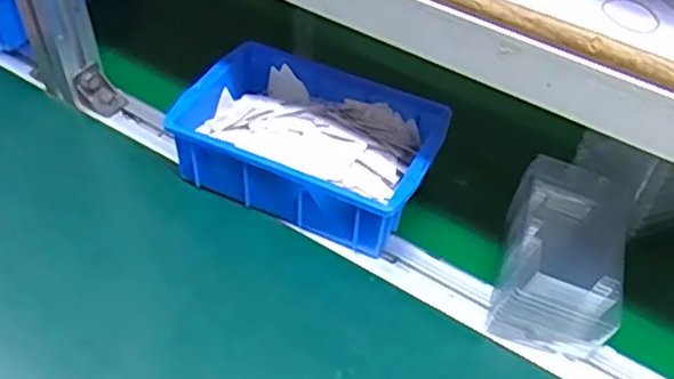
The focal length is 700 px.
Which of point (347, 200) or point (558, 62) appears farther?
point (347, 200)

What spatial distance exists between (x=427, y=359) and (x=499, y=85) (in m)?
0.198

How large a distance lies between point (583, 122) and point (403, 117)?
213 millimetres

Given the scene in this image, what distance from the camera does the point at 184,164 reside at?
57.3 cm

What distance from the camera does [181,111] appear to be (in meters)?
0.566

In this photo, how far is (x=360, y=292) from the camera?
1.719 feet

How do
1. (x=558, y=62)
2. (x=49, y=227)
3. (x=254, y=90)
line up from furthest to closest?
(x=254, y=90), (x=49, y=227), (x=558, y=62)

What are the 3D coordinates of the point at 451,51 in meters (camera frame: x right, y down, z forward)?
(0.071, -0.085, 0.431)

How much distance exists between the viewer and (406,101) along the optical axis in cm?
59.4

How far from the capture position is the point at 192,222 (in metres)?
0.568

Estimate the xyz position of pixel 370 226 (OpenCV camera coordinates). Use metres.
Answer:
(0.025, 0.028, 0.522)

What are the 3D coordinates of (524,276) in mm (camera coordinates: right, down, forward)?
(130, 60, 483)

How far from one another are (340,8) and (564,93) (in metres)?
0.163

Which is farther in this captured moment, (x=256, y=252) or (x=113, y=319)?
(x=256, y=252)

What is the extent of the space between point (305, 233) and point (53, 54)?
0.282 m

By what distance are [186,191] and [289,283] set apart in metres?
0.125

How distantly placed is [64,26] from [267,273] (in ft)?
0.927

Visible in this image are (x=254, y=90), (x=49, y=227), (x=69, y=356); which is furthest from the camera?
(x=254, y=90)

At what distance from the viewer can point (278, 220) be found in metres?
0.569

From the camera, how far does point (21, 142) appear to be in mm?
619

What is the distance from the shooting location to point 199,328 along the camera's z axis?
501 millimetres

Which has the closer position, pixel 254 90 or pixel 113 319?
pixel 113 319

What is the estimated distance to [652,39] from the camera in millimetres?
363
